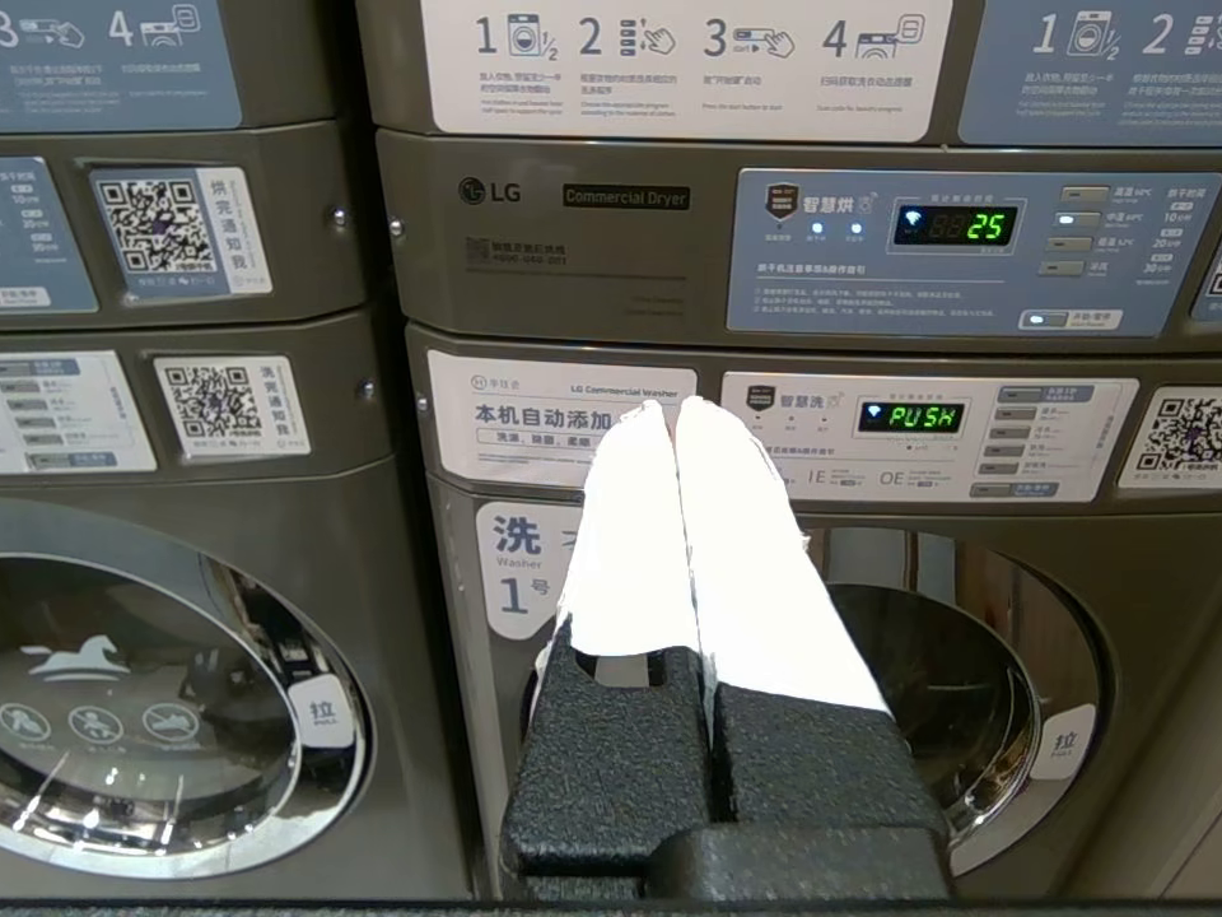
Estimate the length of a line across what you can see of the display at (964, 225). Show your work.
Physical span: about 7.0 cm
Opposite edges: (896, 225), (1014, 226)
Span in the image = sqrt((1014 - 896)^2 + (226 - 225)^2) = 118 px
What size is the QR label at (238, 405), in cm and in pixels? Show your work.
Physical span: about 9.7 cm
Opposite edges: (169, 408), (299, 404)
Span in the image = sqrt((299 - 169)^2 + (408 - 404)^2) = 130 px
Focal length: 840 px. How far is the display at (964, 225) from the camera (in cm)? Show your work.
Depth = focal length * physical span / span in the image = 840 * 7.0 / 118 = 49.8 cm
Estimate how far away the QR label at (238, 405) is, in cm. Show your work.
Depth = focal length * physical span / span in the image = 840 * 9.7 / 130 = 62.7 cm
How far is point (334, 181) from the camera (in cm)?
55.7
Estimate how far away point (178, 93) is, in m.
0.501
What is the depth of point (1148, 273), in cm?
51.7
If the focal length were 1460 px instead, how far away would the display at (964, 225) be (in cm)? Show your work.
Depth = focal length * physical span / span in the image = 1460 * 7.0 / 118 = 86.6 cm
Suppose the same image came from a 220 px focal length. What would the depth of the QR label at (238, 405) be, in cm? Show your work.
Depth = focal length * physical span / span in the image = 220 * 9.7 / 130 = 16.4 cm
